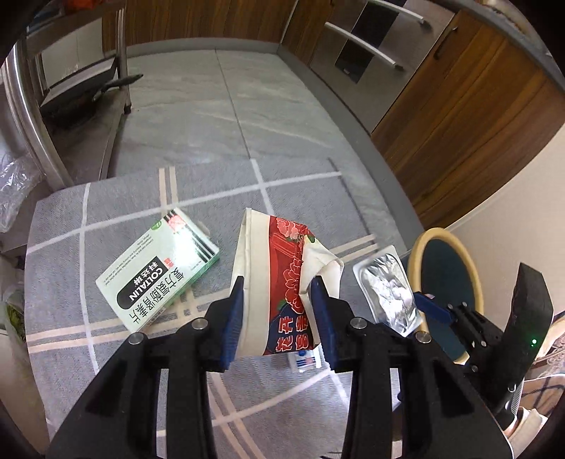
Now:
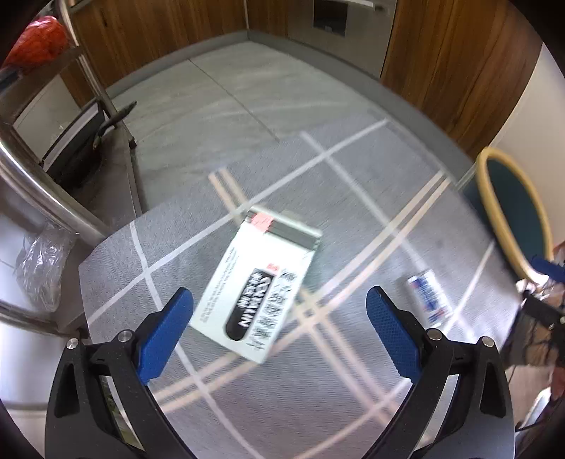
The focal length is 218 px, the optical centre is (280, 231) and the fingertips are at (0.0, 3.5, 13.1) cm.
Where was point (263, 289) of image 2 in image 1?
[155, 276]
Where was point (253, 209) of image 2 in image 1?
[174, 211]
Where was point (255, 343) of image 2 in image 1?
[135, 317]
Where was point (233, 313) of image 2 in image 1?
[128, 286]
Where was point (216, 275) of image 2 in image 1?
[127, 251]
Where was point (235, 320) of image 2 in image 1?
[127, 292]
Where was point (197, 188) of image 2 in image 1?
[145, 175]
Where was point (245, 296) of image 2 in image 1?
[140, 276]
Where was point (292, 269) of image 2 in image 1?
[182, 270]
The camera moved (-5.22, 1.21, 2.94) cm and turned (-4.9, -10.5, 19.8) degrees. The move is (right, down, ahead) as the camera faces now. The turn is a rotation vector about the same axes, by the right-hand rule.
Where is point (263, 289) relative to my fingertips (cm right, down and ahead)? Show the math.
Same point in image 1: (155, 276)
Lens distortion: too large to triangulate
Depth by eye ≈ 17.3 cm
Right of the camera = (x - centre x) * depth / focal length = (263 - 280) * 17.3 / 218 = -1.3 cm
Down from the camera = (y - centre y) * depth / focal length = (289 - 231) * 17.3 / 218 = 4.6 cm
From the fingertips = (right, down, depth) - fingertips = (-1.3, 4.6, 17.3) - (0.0, 3.5, 13.1) = (-1.3, 1.1, 4.2) cm
Is that point where the fingertips would close? no
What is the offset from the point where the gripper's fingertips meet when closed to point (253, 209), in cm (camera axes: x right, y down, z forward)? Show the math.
Same point in image 1: (174, 211)
Lens distortion: too large to triangulate
Depth by eye ≈ 20.3 cm
Right of the camera = (x - centre x) * depth / focal length = (253 - 280) * 20.3 / 218 = -2.5 cm
Down from the camera = (y - centre y) * depth / focal length = (209 - 231) * 20.3 / 218 = -2.0 cm
From the fingertips = (right, down, depth) - fingertips = (-2.5, -2.0, 20.3) - (0.0, 3.5, 13.1) = (-2.5, -5.5, 7.2) cm
Is that point where the fingertips would close? no
